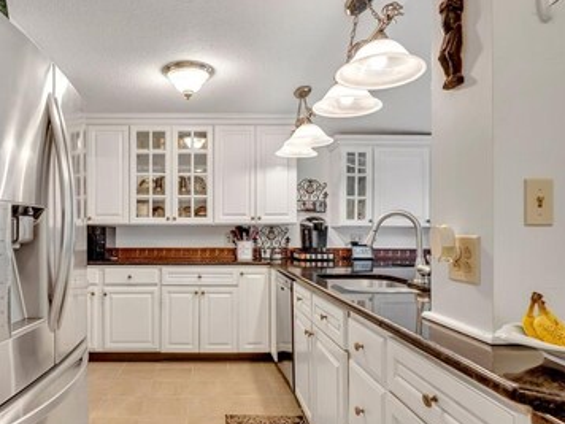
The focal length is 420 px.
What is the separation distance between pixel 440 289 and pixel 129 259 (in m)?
3.43

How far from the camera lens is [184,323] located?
12.2 feet

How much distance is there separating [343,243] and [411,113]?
58.8 inches

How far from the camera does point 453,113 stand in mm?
1347

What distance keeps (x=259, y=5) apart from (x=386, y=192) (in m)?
2.91

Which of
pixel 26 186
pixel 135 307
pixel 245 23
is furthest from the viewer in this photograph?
pixel 135 307

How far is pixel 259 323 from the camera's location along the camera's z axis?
3825 mm

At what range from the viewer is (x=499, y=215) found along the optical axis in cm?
119

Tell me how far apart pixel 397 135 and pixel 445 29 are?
11.4ft

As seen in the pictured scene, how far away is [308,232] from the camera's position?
163 inches

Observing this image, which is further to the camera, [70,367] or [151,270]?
[151,270]

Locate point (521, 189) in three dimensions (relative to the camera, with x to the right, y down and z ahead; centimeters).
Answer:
(60, -6, 121)

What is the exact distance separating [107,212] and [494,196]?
11.4 feet

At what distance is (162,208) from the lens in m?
4.03

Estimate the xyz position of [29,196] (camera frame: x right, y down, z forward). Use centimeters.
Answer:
(-71, -4, 107)

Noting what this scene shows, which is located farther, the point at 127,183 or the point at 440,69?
the point at 127,183

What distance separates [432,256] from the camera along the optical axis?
1.41 meters

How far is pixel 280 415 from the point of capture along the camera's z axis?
2686mm

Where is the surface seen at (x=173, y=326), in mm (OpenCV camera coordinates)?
(-1006, 1042, 3695)

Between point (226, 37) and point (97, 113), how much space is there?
6.58 ft

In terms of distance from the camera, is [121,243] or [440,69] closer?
[440,69]

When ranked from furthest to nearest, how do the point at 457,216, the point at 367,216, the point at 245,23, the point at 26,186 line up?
the point at 367,216 > the point at 245,23 > the point at 457,216 > the point at 26,186

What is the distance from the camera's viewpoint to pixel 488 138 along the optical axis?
1.20m
